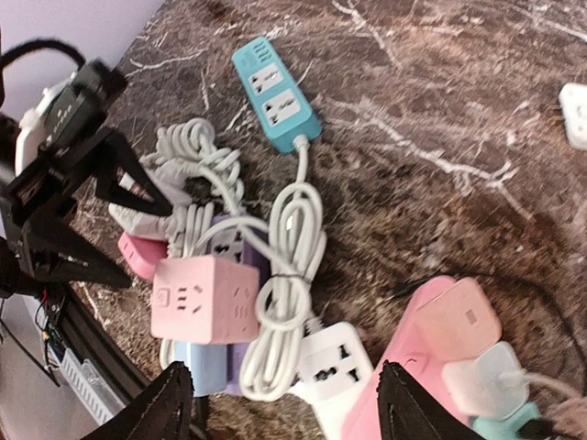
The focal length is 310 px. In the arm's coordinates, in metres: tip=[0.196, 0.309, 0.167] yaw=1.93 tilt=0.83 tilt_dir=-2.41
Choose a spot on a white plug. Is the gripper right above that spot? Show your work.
White plug: at (335, 368)
Where the gripper would land: (355, 346)
Gap right in the image ≈ -0.014 m
Gap up in the image ≈ -0.016 m
Image right, in the arm's axes = (cos(yaw), sin(yaw)) = (cos(1.93), sin(1.93)) = (-0.352, 0.936)
Image up, in the arm's axes = (-sin(yaw), cos(yaw)) = (-0.936, -0.352)
Move = gap right × image right + gap up × image up = -0.014 × (-0.352, 0.936) + (-0.016) × (-0.936, -0.352) = (0.020, -0.007) m
Goal = tip + move = (0.196, 0.309) + (0.020, -0.007) = (0.216, 0.302) m
Length of the move = √(0.020² + (-0.007)²) = 0.021 m
Lined up (within 0.02 m)? 0.021 ≥ 0.02, so no
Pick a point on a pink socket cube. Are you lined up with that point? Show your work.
Pink socket cube: at (204, 295)
Where the gripper would land: (355, 346)
Gap right in the image ≈ -0.084 m
Gap up in the image ≈ 0.035 m
Image right, in the arm's axes = (cos(yaw), sin(yaw)) = (cos(1.93), sin(1.93)) = (-0.352, 0.936)
Image up, in the arm's axes = (-sin(yaw), cos(yaw)) = (-0.936, -0.352)
Move = gap right × image right + gap up × image up = -0.084 × (-0.352, 0.936) + 0.035 × (-0.936, -0.352) = (-0.003, -0.091) m
Goal = tip + move = (0.196, 0.309) + (-0.003, -0.091) = (0.193, 0.218) m
Length of the move = √((-0.003)² + (-0.091)²) = 0.091 m
Lined up (within 0.02 m)? 0.091 ≥ 0.02, so no
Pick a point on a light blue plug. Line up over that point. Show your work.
Light blue plug: at (286, 115)
Where the gripper would land: (355, 346)
Gap right in the image ≈ -0.051 m
Gap up in the image ≈ 0.205 m
Image right, in the arm's axes = (cos(yaw), sin(yaw)) = (cos(1.93), sin(1.93)) = (-0.352, 0.936)
Image up, in the arm's axes = (-sin(yaw), cos(yaw)) = (-0.936, -0.352)
Move = gap right × image right + gap up × image up = -0.051 × (-0.352, 0.936) + 0.205 × (-0.936, -0.352) = (-0.174, -0.120) m
Goal = tip + move = (0.196, 0.309) + (-0.174, -0.120) = (0.022, 0.189) m
Length of the move = √((-0.174)² + (-0.120)²) = 0.211 m
Lined up already (within 0.02 m)? 0.211 ≥ 0.02, so no
